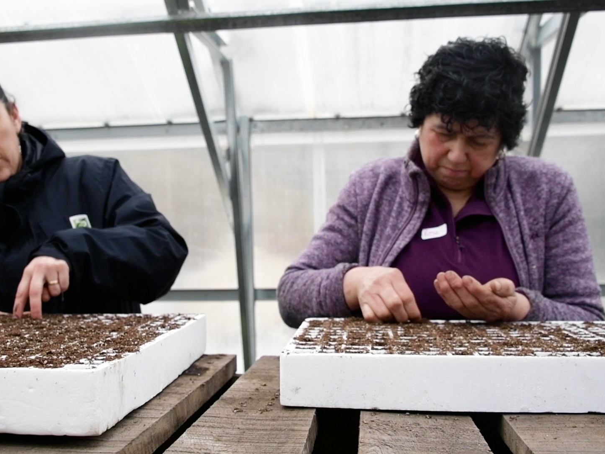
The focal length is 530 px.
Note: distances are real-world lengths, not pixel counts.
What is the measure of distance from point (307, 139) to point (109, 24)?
1439mm

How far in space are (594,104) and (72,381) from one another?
9.50ft

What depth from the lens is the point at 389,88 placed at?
2.74m

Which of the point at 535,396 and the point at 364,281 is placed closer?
the point at 535,396

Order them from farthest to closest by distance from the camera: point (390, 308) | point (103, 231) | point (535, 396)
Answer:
point (103, 231) → point (390, 308) → point (535, 396)

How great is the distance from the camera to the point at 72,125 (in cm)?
313

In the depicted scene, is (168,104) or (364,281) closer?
(364,281)

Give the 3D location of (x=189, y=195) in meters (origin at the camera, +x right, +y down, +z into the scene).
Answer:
(-0.67, -0.19, 3.18)

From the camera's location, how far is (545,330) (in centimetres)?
95

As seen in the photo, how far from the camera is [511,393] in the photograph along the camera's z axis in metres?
0.71

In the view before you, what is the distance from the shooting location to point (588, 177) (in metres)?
2.85

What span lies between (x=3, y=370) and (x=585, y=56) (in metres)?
2.69

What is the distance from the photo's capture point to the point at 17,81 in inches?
111

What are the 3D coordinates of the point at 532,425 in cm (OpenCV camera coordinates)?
(29, 25, 67)

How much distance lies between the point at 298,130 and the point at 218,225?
0.74 metres

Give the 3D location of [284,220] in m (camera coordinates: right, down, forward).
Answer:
(-0.11, -0.04, 3.15)

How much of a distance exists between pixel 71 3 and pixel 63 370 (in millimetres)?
2254

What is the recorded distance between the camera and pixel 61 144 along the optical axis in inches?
126

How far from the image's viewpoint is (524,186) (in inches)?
53.5

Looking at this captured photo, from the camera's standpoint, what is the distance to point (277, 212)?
124 inches

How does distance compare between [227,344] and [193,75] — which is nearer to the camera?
[193,75]

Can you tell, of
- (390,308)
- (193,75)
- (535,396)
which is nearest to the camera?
(535,396)

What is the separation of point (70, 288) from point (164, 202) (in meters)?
1.95
